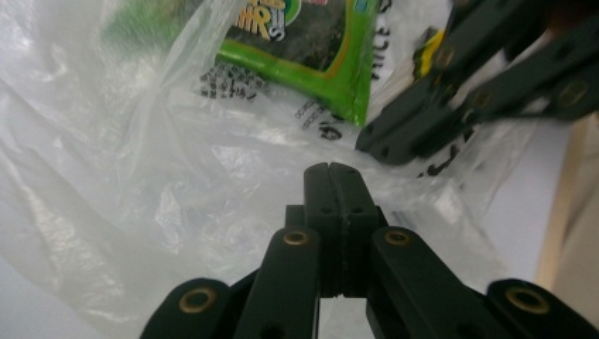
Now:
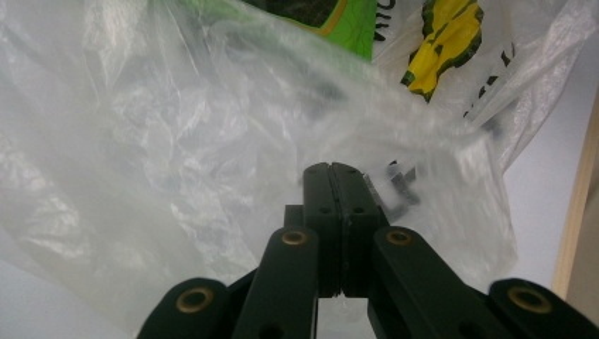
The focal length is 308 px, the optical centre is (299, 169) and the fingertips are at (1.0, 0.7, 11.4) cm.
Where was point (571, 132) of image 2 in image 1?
[547, 161]
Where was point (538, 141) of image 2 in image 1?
[518, 172]
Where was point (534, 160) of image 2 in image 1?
[513, 187]
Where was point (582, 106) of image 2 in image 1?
[558, 139]
